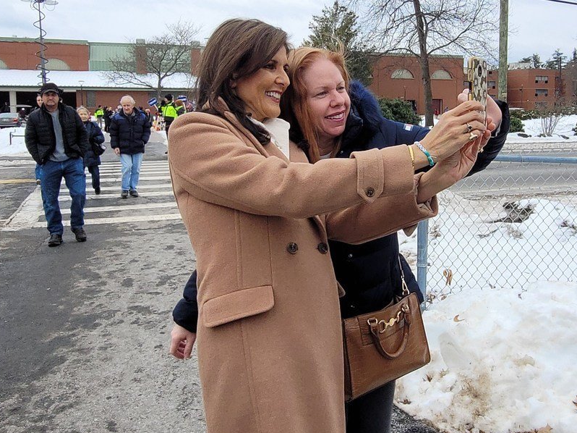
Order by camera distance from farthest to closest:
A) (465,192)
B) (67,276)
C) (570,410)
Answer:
1. (465,192)
2. (67,276)
3. (570,410)

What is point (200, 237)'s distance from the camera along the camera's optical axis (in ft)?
4.52

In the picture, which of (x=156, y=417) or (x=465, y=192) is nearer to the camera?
(x=156, y=417)

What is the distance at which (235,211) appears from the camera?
1.35m

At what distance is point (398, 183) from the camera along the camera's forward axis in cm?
125

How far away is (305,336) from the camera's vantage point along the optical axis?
139 centimetres

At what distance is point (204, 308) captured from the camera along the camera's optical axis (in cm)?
135

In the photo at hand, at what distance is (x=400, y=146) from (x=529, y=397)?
2246 mm

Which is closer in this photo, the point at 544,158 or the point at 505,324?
the point at 505,324

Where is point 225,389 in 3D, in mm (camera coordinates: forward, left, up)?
(1351, 145, -406)

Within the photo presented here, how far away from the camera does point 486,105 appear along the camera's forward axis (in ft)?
4.95

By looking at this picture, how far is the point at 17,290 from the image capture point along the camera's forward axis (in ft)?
18.0

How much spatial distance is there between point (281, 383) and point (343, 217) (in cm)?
49

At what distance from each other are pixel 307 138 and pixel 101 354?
298cm

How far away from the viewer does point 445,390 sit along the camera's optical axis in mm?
3074

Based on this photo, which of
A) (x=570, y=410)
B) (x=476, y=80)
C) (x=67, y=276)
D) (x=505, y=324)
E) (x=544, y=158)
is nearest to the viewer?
(x=476, y=80)

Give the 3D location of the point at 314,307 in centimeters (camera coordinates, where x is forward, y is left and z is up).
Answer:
(143, -7, -23)

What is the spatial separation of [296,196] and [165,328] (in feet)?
11.4

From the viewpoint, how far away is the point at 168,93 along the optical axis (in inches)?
2032

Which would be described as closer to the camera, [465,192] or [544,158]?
[544,158]

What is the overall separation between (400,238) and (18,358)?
12.3 ft

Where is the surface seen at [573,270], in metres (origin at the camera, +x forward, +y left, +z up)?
(4.92, -2.68, -0.50)

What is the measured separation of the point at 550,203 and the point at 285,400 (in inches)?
224
